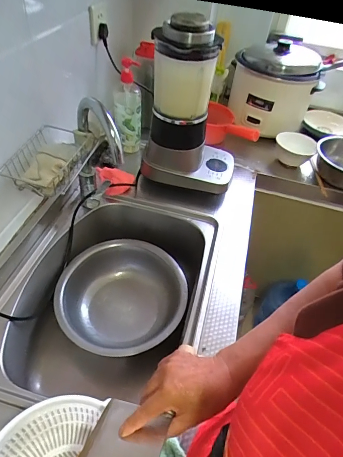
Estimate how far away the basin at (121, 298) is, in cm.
83.9
